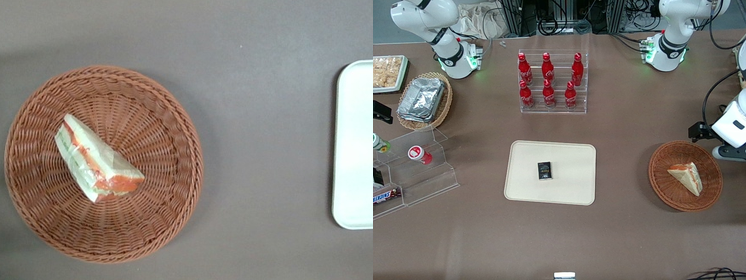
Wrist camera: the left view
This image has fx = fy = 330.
(1) Measure the surface at (269, 16) to the sandwich located at (96, 158), straight line. Report lengths in millimetres.
Solution: ~346 mm
(2) Measure the basket located at (163, 207) to the surface at (109, 270), straight line. Report lengths in millimetres.
Solution: ~150 mm
(3) Measure the surface at (319, 150) to the surface at (52, 186), straight line. Report lengths in millimetres.
Solution: ~438 mm
(4) Measure the surface at (285, 206) to the surface at (231, 88), straight line. Report lengths in millimetres.
Solution: ~214 mm
(5) I want to know how far the surface at (269, 16) is from the camera. Report lengths in millimetres.
Solution: 538 mm or so.
(6) i need the depth for the sandwich located at (96, 158)
Report lengths in millimetres.
Solution: Estimated at 469 mm.
(7) Say the depth of the basket located at (163, 207). Report lengths in millimetres.
Solution: Maybe 521 mm.
(8) Could you estimate how far the surface at (285, 206) is from the camera in millimetres?
Solution: Estimated at 555 mm.
